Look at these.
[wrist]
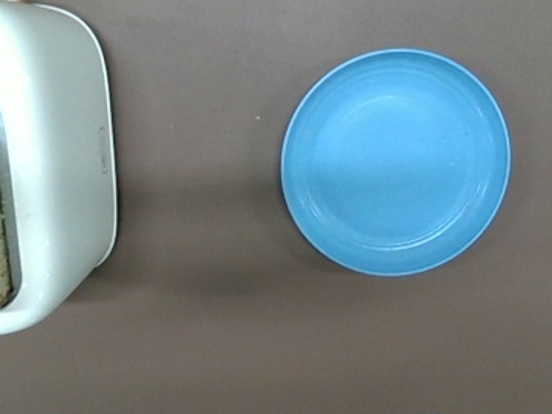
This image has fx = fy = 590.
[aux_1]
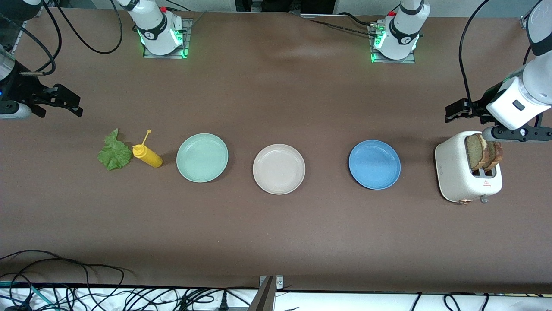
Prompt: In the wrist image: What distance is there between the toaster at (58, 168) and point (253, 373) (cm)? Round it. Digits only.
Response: 29

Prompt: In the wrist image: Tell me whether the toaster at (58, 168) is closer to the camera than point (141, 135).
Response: yes

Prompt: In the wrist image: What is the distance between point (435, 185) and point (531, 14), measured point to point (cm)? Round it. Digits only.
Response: 17

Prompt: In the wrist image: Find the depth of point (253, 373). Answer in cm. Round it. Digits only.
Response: 58

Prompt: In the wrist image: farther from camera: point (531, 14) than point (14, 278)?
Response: yes

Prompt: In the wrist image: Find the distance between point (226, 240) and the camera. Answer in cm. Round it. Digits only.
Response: 55

